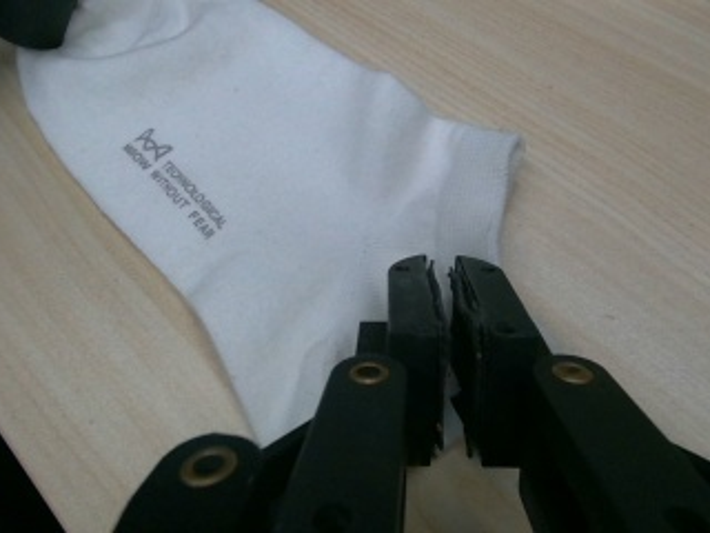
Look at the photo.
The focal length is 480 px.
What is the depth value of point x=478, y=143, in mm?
Approximately 127 millimeters

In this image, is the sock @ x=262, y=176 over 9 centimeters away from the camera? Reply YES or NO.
YES

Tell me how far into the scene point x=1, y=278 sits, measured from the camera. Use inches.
Approximately 5.4 inches

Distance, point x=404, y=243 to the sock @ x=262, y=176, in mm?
Approximately 53 millimeters

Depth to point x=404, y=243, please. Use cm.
Approximately 10.6 centimeters

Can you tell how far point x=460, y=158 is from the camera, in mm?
Approximately 127 millimeters

